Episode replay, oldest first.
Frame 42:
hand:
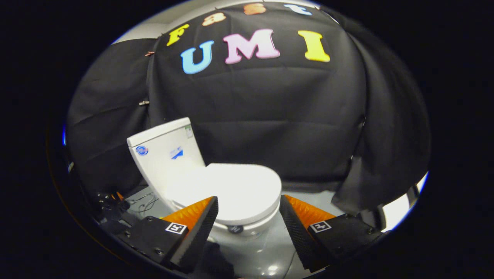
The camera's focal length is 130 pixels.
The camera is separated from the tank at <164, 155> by 44.6 cm.
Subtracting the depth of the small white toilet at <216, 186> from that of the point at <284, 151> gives 35.0 cm.
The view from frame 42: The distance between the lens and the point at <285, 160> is 77.3 cm.
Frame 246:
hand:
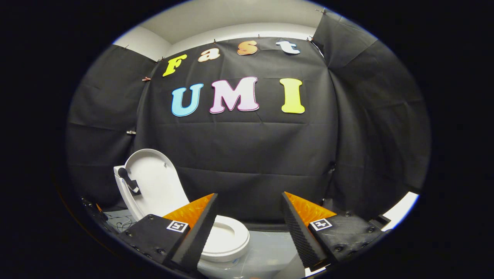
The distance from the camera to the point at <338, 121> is 68.1 cm.
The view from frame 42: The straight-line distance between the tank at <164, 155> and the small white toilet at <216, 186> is 27.6 cm.
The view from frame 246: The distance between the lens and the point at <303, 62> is 77.1 cm.
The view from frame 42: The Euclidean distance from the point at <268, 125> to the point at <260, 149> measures 18.5 cm.
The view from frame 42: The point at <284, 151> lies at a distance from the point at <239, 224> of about 57.7 cm.
